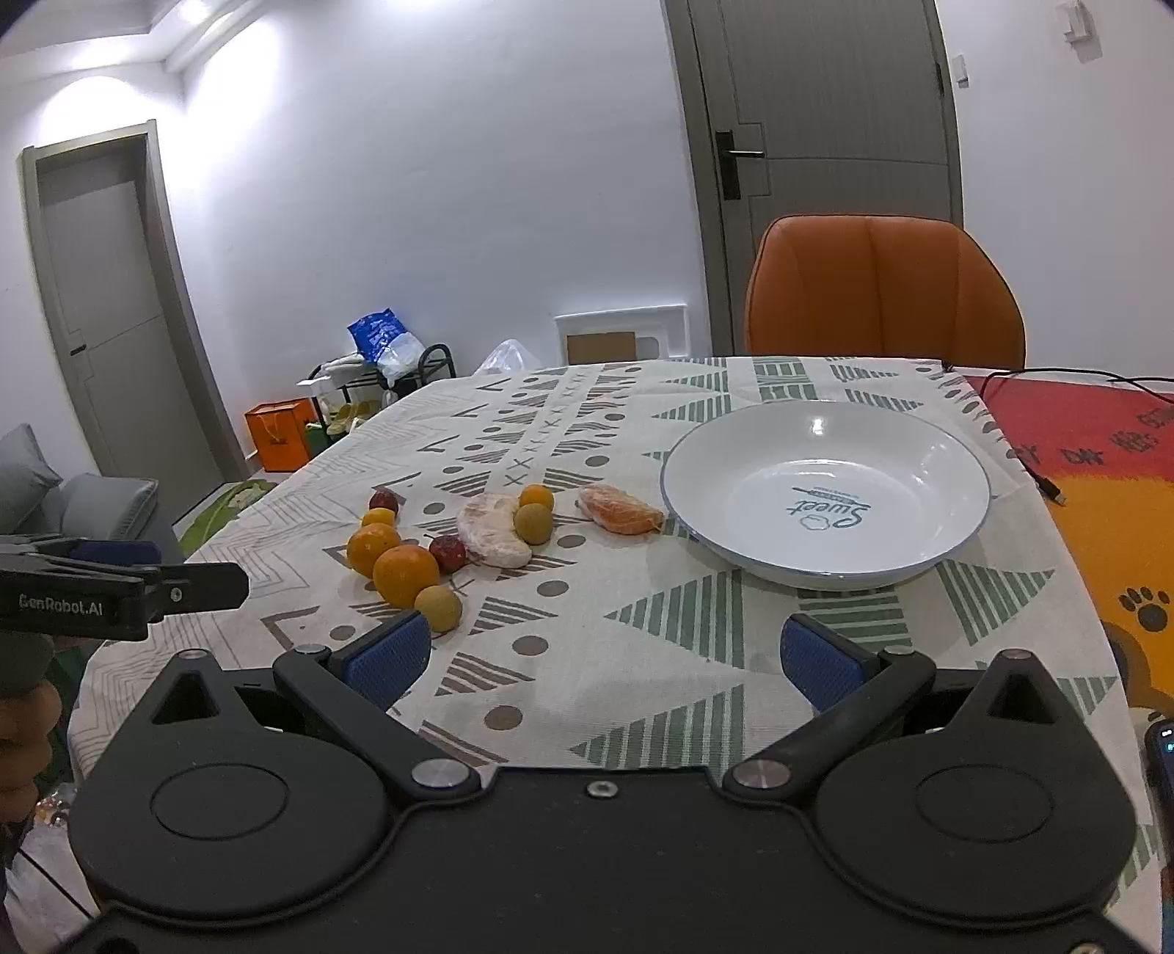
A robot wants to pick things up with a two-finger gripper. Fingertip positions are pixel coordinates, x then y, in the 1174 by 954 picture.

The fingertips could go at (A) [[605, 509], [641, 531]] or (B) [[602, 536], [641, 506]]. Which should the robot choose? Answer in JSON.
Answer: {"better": "B", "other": "finger_hits_object"}

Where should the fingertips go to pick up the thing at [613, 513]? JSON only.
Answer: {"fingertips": [[591, 533], [641, 497]]}

